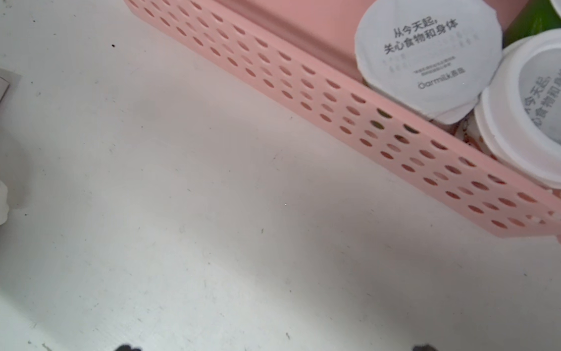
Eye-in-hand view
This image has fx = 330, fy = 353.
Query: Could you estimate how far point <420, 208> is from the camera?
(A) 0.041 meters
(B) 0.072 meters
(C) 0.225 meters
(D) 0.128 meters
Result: C
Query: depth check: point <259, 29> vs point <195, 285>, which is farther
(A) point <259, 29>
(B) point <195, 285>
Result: B
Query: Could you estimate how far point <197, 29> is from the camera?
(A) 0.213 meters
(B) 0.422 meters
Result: A
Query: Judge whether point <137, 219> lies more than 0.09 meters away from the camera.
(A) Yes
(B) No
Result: A
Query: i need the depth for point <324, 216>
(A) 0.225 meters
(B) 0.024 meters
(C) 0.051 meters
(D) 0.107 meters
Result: A
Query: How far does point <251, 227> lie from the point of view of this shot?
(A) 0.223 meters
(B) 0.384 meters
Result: A
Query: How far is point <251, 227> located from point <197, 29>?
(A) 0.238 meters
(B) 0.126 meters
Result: B
